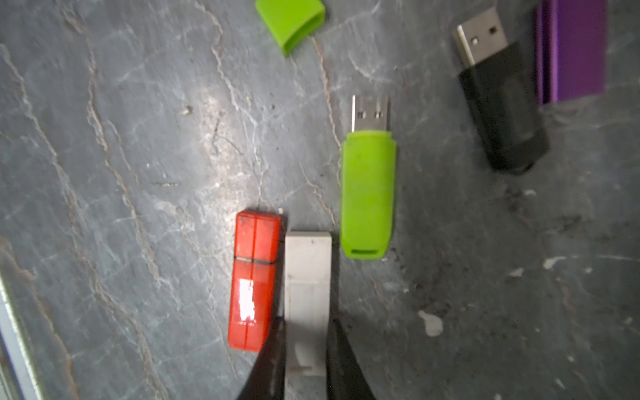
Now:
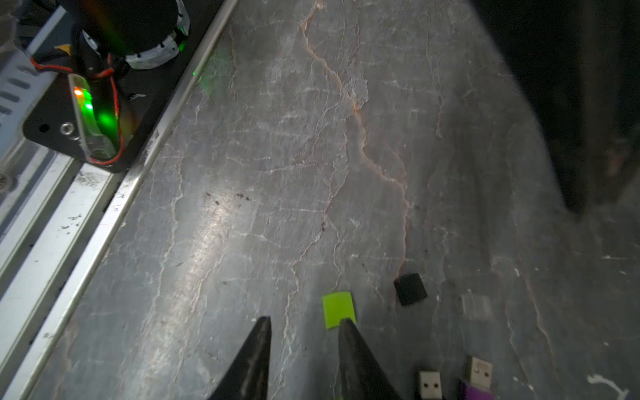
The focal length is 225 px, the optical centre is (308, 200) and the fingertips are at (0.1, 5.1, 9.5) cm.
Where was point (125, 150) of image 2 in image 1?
out of view
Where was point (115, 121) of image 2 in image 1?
out of view
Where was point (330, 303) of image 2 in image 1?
[275, 10]
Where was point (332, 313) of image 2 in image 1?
[282, 22]
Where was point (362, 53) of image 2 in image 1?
out of view
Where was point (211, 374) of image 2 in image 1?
[173, 203]
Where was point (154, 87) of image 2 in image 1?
out of view
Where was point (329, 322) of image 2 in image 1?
[281, 37]
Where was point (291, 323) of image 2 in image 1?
[237, 85]
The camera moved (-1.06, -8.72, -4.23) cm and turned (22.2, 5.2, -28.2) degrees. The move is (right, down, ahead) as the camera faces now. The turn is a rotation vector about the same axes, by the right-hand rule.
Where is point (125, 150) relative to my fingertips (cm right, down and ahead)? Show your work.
In image 1: out of view, so can't triangulate
Depth by eye ≈ 14.7 cm
Right of the camera ≈ -11.9 cm
Down from the camera ≈ -3.0 cm
Offset = (right, down, depth) - fingertips = (-11.9, -3.0, 14.7) - (0.1, 5.1, 9.5) = (-12.0, -8.1, 5.2) cm
Would closing now pinch that exact spot? no
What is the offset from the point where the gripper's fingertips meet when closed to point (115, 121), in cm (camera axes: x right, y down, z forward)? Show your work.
In image 1: out of view, so can't triangulate
Depth by eye ≈ 14.5 cm
Right of the camera ≈ -12.5 cm
Down from the camera ≈ -4.8 cm
Offset = (right, down, depth) - fingertips = (-12.5, -4.8, 14.5) - (0.1, 5.1, 9.5) = (-12.6, -9.9, 5.0) cm
Would closing now pinch that exact spot? no
